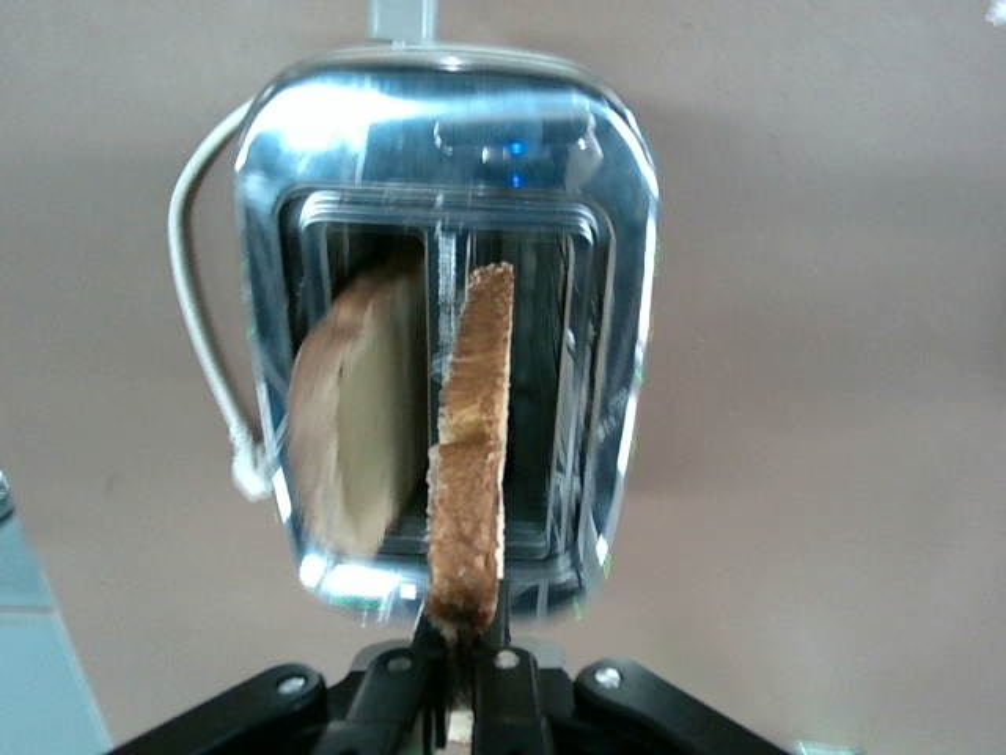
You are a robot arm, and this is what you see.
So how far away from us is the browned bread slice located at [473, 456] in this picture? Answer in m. ~0.132m.
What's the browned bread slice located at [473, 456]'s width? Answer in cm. ~1.7cm.
